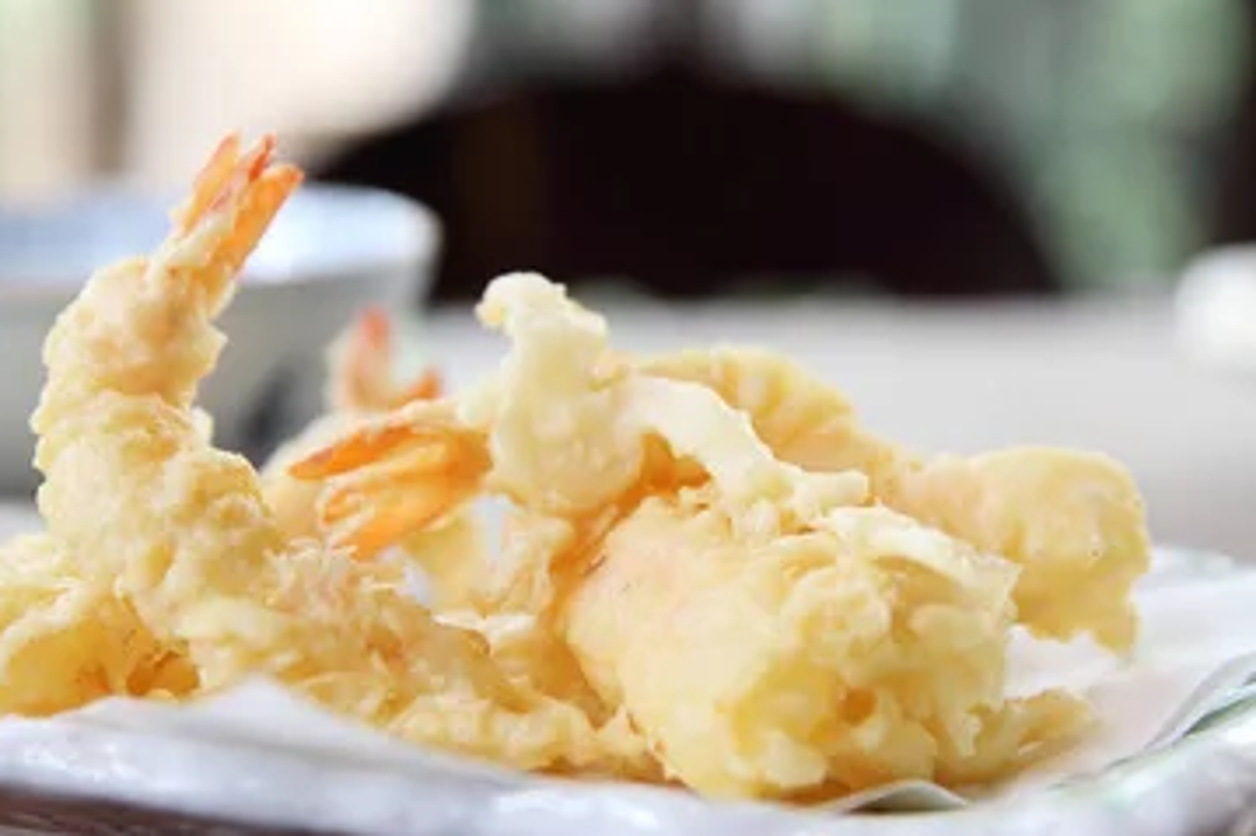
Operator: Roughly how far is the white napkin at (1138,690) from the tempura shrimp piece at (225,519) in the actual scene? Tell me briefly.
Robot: About 123 mm apart.
